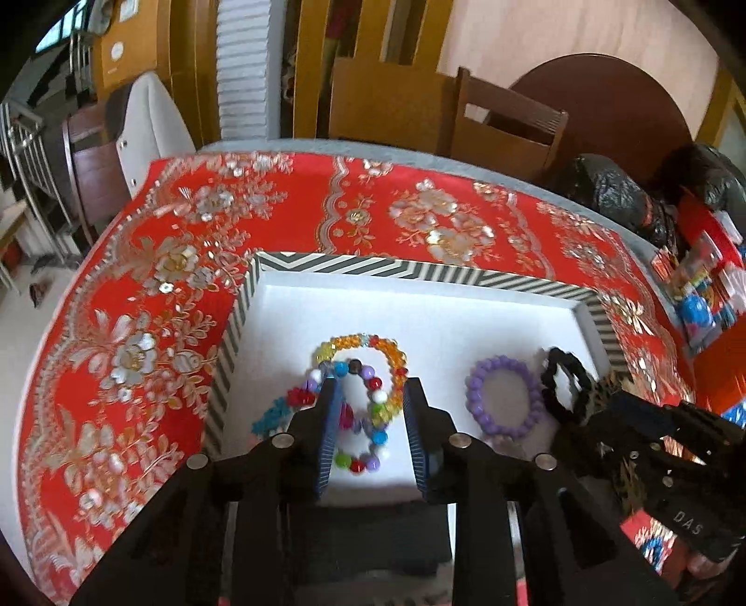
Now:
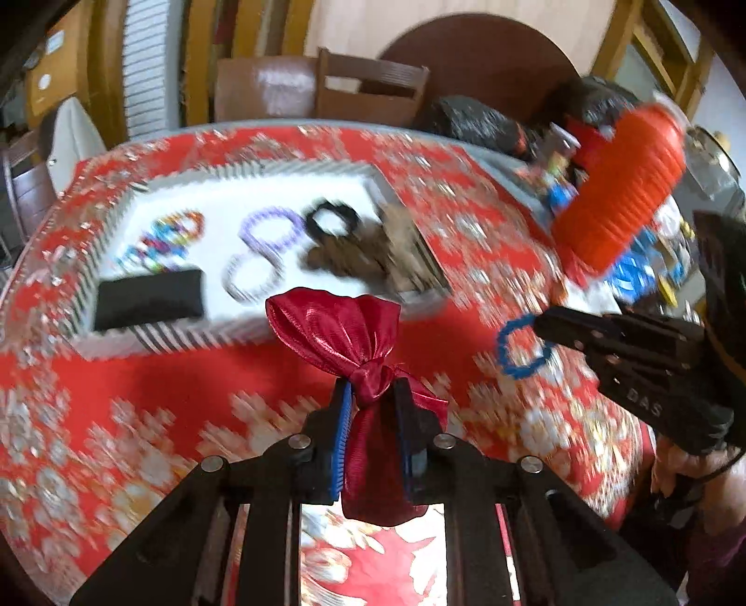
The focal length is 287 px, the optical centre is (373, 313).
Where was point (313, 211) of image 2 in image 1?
[547, 370]
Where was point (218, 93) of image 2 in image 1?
[333, 99]
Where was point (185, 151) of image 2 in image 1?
[319, 181]
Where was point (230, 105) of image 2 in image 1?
[346, 117]
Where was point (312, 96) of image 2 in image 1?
[444, 125]
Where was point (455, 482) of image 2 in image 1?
on the gripper
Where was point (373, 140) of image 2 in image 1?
[549, 217]
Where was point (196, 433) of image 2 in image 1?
out of view
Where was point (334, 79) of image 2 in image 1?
[472, 109]
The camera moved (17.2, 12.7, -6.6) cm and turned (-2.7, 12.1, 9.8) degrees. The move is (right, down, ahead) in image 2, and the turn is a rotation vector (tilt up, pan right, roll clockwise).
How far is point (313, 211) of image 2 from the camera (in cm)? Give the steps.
In image 1: (547, 370)
Lens distortion: too large to triangulate
Estimated depth ≈ 29.6 cm
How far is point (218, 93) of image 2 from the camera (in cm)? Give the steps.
In image 1: (333, 99)
Lens distortion: too large to triangulate
Estimated depth ≈ 66.1 cm
